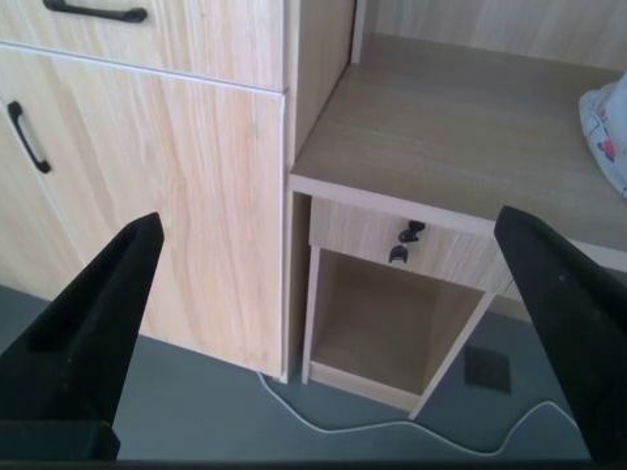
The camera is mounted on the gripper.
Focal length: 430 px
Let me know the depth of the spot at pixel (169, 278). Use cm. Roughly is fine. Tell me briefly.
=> 84 centimeters.
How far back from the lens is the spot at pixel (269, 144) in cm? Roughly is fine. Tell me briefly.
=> Roughly 53 centimeters from the viewpoint.
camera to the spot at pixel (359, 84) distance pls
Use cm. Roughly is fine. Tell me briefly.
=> Looks like 72 centimeters.
